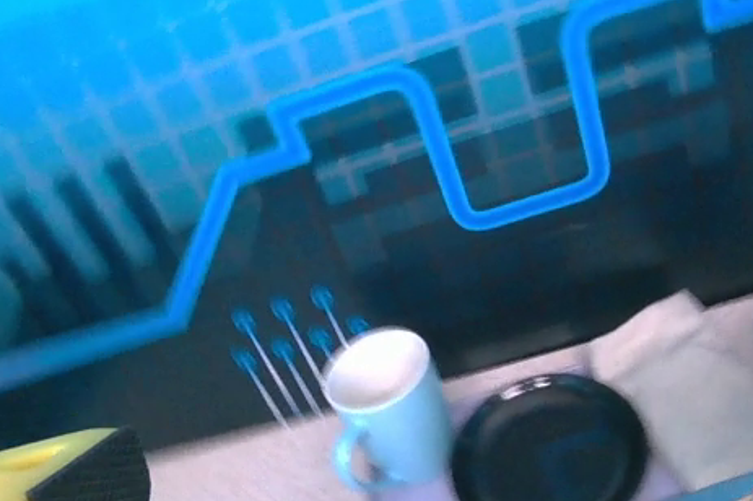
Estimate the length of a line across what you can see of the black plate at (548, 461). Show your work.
True size ≈ 14.3 cm
Edge pixels: (453, 476), (647, 441)
Apparent size = √((647 − 453)² + (476 − 441)²) = 197 px
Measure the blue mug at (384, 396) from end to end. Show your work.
True size ≈ 11.9 cm
Edge pixels: (374, 329), (399, 483)
Apparent size = √((399 − 374)² + (483 − 329)²) = 156 px
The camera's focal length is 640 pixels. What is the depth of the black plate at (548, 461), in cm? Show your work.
Distance = focal length × true size ÷ apparent size = 640 × 14.3 ÷ 197 = 46.5 cm
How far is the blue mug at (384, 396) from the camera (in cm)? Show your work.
Distance = focal length × true size ÷ apparent size = 640 × 11.9 ÷ 156 = 48.8 cm
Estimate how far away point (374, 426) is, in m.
0.45
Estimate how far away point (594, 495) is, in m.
0.43
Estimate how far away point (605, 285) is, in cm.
55.8
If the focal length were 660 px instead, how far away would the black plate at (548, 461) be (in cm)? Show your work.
Distance = focal length × true size ÷ apparent size = 660 × 14.3 ÷ 197 = 47.9 cm
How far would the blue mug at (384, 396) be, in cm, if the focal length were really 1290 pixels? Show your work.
Distance = focal length × true size ÷ apparent size = 1290 × 11.9 ÷ 156 = 98.4 cm
